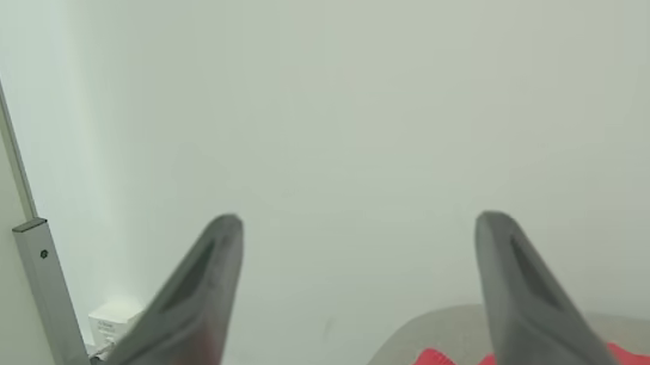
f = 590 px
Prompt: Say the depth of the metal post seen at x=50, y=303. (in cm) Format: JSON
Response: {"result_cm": 88.9}

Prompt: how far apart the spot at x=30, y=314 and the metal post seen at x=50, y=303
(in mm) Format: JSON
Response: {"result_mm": 31}

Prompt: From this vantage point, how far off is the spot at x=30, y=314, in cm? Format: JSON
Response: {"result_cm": 87.8}

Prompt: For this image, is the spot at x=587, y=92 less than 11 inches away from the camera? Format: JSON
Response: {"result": false}

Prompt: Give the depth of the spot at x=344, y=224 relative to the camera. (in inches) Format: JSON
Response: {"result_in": 29.6}

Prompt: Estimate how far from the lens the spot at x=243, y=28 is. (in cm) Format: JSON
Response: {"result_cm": 75.6}

